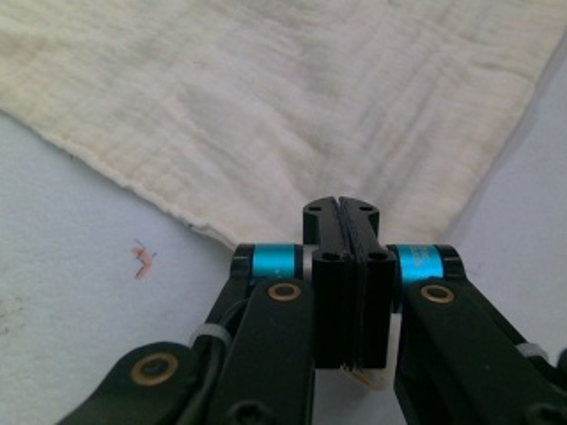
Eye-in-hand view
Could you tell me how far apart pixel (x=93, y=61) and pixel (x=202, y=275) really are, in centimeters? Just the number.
11.3
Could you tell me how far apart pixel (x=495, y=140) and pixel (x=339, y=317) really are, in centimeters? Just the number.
10.3
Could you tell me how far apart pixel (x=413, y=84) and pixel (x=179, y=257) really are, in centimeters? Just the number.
11.4
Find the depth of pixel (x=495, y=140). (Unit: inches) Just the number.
5.5
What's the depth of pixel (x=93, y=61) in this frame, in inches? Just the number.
6.7
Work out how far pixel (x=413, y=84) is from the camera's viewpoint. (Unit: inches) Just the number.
6.1
